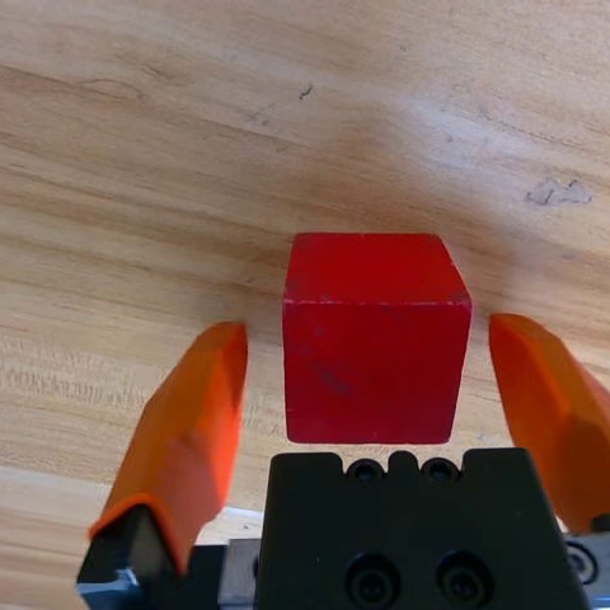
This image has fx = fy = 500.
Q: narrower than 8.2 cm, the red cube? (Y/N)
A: Y
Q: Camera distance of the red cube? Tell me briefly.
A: Close to 11 cm.
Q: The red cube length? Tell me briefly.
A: Roughly 5 cm at its longest.
